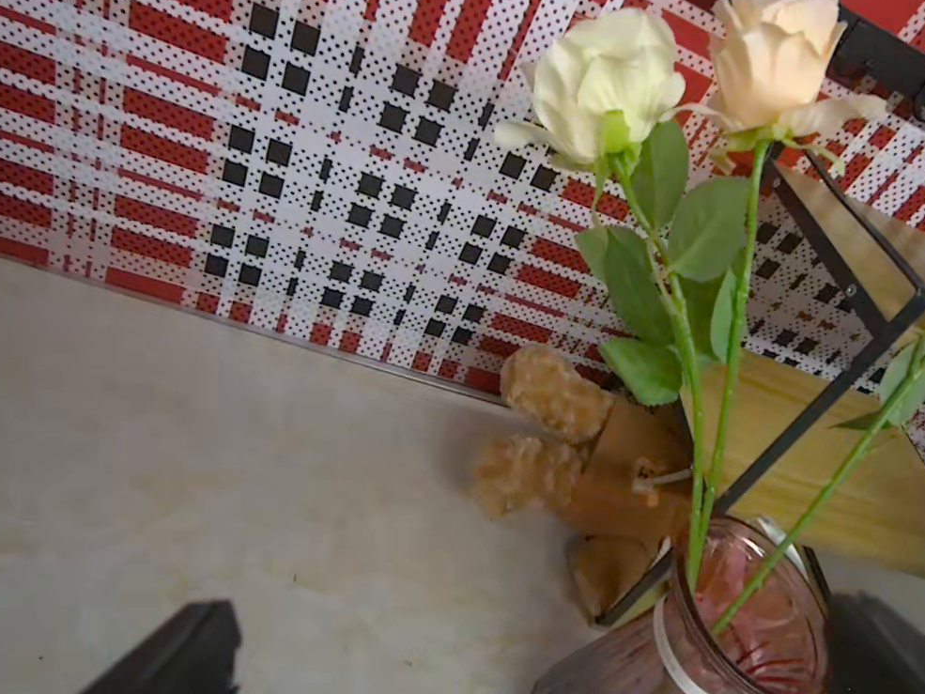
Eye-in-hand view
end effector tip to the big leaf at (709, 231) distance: 0.19 m
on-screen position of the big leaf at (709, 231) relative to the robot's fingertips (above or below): above
